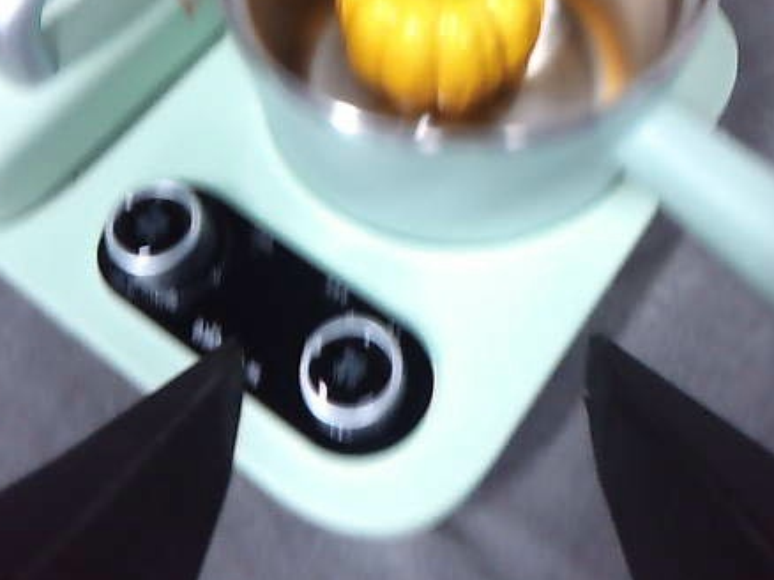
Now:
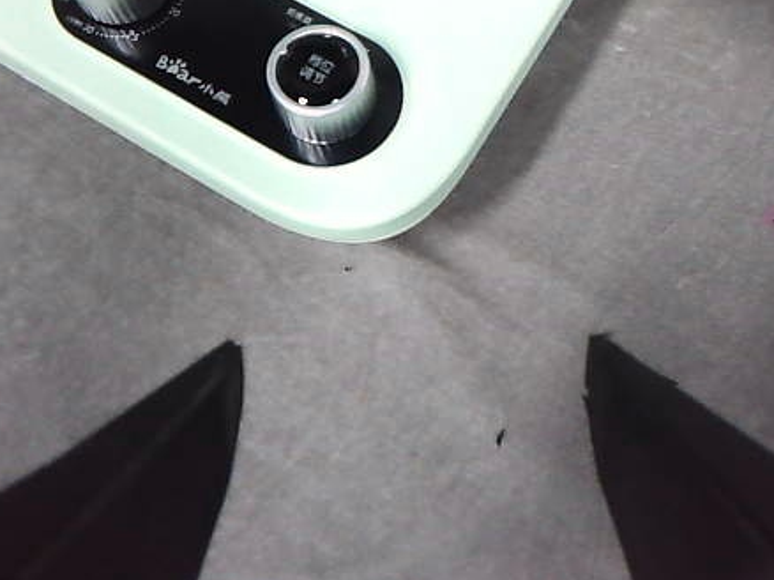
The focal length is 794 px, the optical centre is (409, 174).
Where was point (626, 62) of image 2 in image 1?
[659, 330]
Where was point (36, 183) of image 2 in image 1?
[61, 409]
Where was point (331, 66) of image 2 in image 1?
[363, 363]
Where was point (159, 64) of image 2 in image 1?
[196, 326]
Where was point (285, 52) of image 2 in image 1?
[319, 351]
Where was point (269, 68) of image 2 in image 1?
[303, 364]
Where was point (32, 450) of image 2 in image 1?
out of view
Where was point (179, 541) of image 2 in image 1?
on the gripper
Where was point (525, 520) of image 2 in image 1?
out of view
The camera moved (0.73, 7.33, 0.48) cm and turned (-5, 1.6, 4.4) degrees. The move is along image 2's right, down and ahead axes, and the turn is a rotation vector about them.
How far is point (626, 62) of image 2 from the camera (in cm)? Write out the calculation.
In image 1: (659, 330)
Lens distortion: small
Corrected for the turn = (659, 330) rotated by (5, -1.6, -4.4) degrees = (640, 240)
Shift in y = 240 - 62 = 178 px
Pixels from centre = 240 - 174 = 66 px
Depth = (focal length * move down - pixels from centre * move ahead) / shift = (794 * 7.33 - 66 * 0.48) / 178 = (5820.02 - 31.68) / 178 = 5788.34 / 178 = 32.5 cm
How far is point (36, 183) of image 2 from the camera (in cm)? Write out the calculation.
In image 1: (61, 409)
Lens distortion: small
Corrected for the turn = (61, 409) rotated by (5, -1.6, -4.4) degrees = (59, 364)
Shift in y = 364 - 183 = 181 px
Pixels from centre = 364 - 174 = 190 px
Depth = (focal length * move down - pixels from centre * move ahead) / shift = (794 * 7.33 - 190 * 0.48) / 181 = (5820.02 - 91.2) / 181 = 5728.82 / 181 = 31.7 cm
